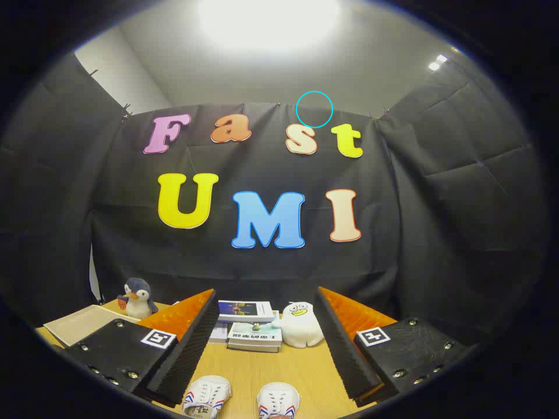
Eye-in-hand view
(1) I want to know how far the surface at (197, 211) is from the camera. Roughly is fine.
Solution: 923 millimetres
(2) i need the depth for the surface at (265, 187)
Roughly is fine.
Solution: 992 millimetres
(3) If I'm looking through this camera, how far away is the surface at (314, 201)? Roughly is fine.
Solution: 995 millimetres
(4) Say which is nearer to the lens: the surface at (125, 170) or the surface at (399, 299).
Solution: The surface at (399, 299)
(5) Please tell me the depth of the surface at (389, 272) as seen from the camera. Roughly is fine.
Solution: 875 millimetres
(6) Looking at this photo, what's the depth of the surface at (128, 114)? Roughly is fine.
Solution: 984 millimetres
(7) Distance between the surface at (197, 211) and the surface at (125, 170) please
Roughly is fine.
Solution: 621 millimetres
